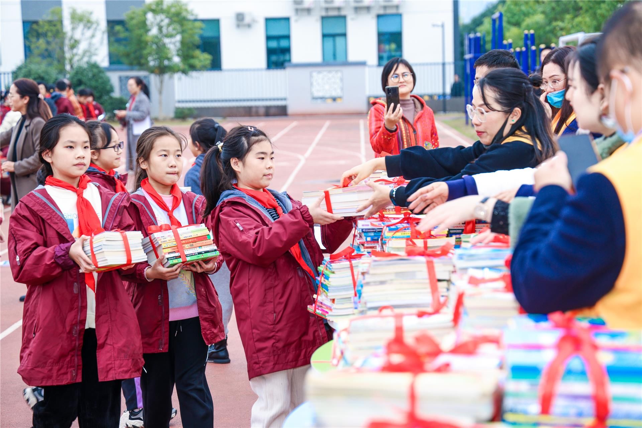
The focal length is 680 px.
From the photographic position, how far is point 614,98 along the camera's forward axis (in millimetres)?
1695

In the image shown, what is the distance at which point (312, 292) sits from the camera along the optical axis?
3.50 meters

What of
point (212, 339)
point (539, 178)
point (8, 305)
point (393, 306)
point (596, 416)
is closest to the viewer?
point (596, 416)

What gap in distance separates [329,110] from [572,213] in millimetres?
33423

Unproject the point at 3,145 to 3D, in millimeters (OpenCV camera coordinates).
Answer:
(-4119, -892, 8844)

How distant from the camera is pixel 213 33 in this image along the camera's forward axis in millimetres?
37938

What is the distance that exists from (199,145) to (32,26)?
32464mm

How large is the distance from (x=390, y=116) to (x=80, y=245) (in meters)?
2.66

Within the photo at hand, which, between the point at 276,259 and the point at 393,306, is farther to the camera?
the point at 276,259

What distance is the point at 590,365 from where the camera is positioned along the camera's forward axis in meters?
1.45

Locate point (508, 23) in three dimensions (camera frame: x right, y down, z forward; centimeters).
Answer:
(1363, -1390, 4962)

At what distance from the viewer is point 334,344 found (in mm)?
2088

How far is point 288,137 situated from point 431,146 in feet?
63.7

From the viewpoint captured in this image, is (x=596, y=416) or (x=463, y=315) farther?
(x=463, y=315)

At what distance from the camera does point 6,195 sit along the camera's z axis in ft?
41.6

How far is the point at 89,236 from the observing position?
3361 mm

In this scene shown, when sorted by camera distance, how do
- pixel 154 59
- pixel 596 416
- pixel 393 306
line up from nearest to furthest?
1. pixel 596 416
2. pixel 393 306
3. pixel 154 59

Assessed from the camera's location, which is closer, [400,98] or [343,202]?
[343,202]

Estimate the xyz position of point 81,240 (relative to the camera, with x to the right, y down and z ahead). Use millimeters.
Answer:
(-1159, 127, 3289)

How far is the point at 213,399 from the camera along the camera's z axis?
16.3 feet

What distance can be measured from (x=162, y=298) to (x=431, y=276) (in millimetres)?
1950

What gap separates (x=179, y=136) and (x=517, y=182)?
7.52ft

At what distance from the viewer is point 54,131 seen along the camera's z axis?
3658 mm
